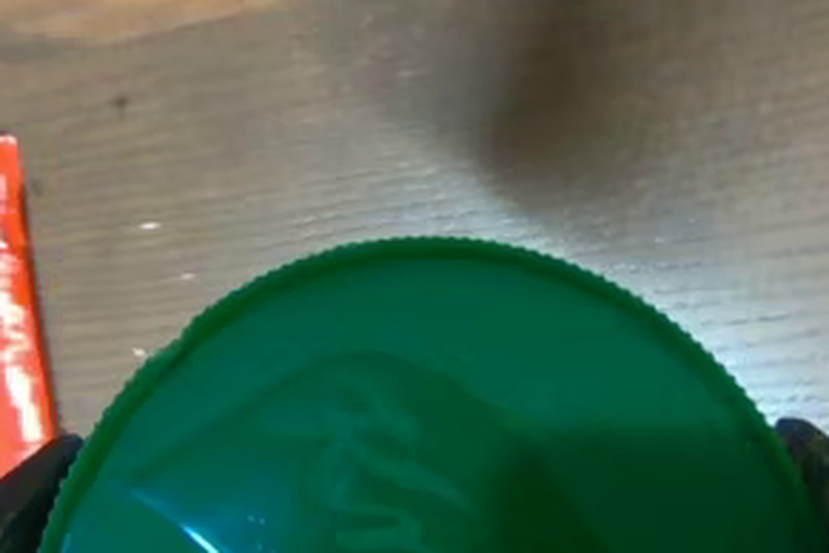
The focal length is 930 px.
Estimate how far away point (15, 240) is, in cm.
27.0
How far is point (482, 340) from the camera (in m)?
0.071
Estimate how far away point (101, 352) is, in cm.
27.0
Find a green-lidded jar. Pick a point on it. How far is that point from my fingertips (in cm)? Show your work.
Where the fingertips would meet: pixel (417, 515), depth ~ 9.5 cm
Green-lidded jar: pixel (437, 483), depth ~ 6.8 cm
Forward = object depth - fingertip depth = 6.8 - 9.5 = -2.7 cm
Right of the fingertips ~ 0.2 cm
Down from the fingertips ~ -1.2 cm
Distance = sqrt(forward**2 + right**2 + down**2) = sqrt((-2.7)**2 + 0.2**2 + (-1.2)**2) = 3.0 cm
